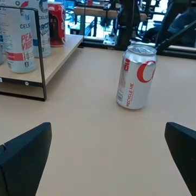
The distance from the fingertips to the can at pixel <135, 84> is 259 mm.
